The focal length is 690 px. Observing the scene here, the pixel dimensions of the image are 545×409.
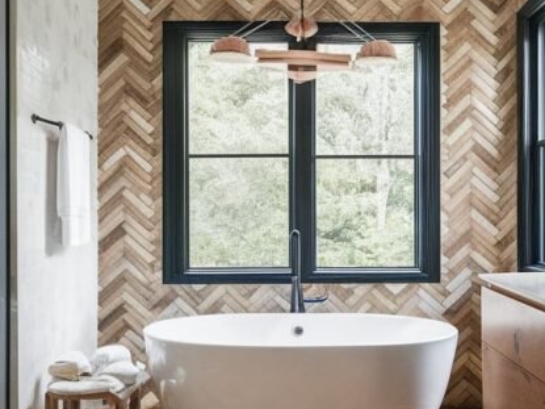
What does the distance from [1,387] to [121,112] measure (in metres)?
1.81

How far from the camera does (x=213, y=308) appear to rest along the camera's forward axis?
394 cm

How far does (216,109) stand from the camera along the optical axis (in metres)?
4.07

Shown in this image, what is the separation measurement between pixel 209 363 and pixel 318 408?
503mm

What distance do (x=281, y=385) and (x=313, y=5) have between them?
221 centimetres

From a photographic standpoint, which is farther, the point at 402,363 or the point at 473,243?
the point at 473,243

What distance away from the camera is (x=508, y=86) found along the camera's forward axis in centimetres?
391

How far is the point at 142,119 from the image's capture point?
4006mm

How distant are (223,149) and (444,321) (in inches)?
63.5

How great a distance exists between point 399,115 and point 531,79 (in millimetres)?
754

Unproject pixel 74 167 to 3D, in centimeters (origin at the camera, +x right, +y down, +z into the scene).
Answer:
(-92, -17, 328)

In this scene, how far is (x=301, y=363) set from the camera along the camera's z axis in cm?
286

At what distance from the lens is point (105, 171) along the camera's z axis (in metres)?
4.00

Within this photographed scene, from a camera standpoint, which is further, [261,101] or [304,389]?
[261,101]

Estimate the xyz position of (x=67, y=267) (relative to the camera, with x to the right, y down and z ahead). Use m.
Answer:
(-1.00, 0.31, 3.43)

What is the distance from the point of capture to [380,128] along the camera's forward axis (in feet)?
13.3

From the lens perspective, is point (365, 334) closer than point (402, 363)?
No

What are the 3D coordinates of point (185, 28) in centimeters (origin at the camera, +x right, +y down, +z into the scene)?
(-49, -101, 404)

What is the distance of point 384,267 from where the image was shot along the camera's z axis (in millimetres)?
4004

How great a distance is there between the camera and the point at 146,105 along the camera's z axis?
4.01 meters

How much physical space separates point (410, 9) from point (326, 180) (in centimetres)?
109
